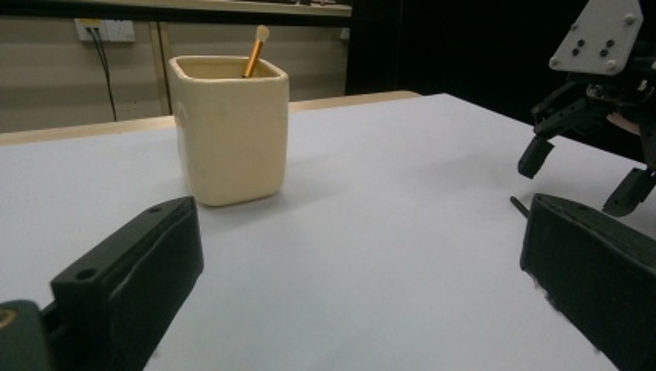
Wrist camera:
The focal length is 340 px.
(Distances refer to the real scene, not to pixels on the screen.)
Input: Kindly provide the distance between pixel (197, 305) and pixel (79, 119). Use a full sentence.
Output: The direct distance between pixel (197, 305) and pixel (79, 119) works out to 140.9 cm.
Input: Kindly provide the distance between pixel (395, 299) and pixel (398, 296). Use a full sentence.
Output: The direct distance between pixel (395, 299) and pixel (398, 296) works out to 0.4 cm.
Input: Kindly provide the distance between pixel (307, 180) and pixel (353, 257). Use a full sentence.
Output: The direct distance between pixel (307, 180) and pixel (353, 257) works out to 11.7 cm.
